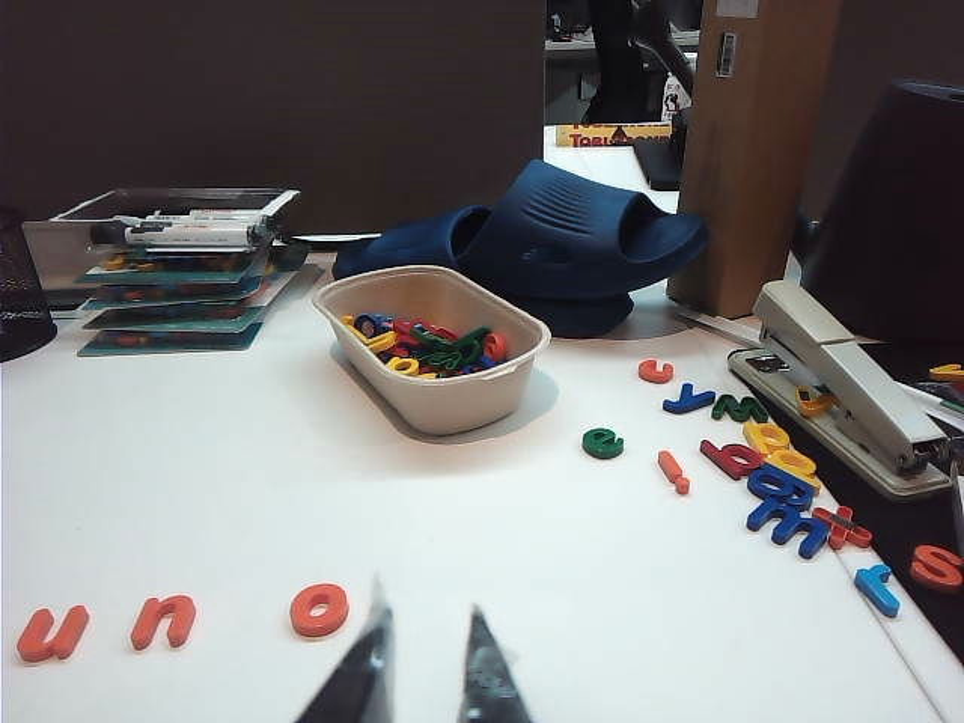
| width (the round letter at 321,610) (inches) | 1 |
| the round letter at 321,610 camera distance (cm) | 30 |
